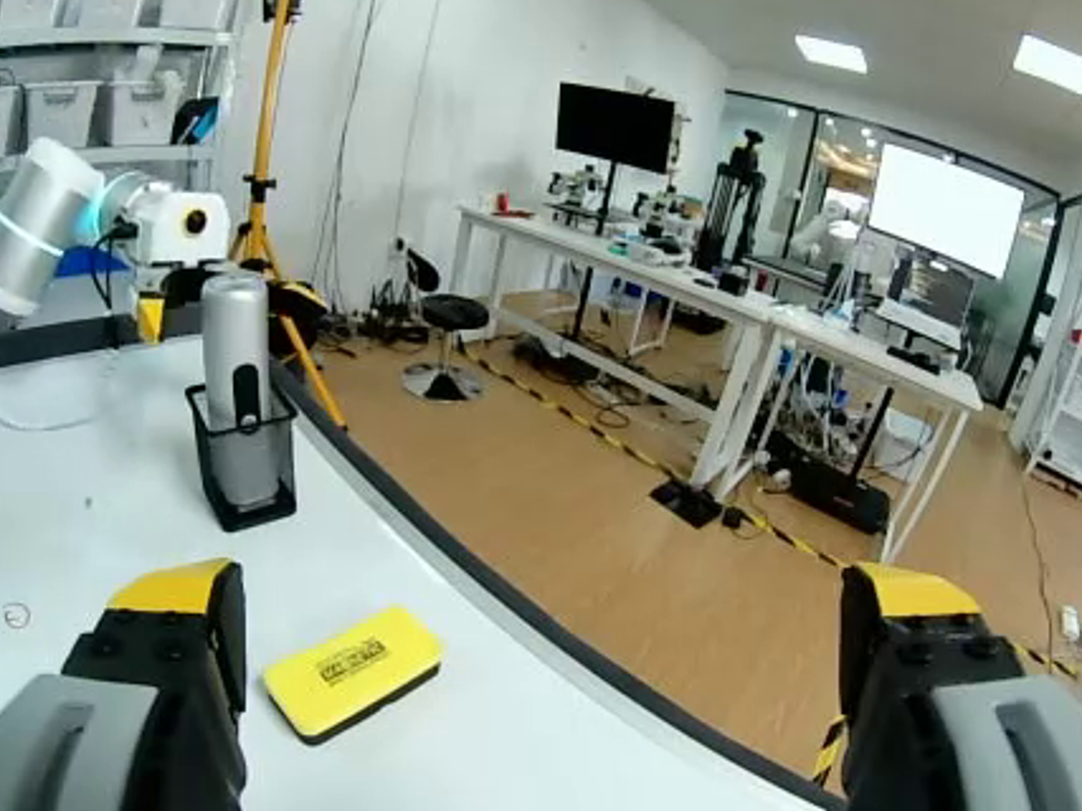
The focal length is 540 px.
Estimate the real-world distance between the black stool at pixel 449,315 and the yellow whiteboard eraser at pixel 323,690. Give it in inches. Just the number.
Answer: 74.8
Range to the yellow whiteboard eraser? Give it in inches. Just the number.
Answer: 9.2
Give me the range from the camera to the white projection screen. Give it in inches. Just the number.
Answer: 57.6
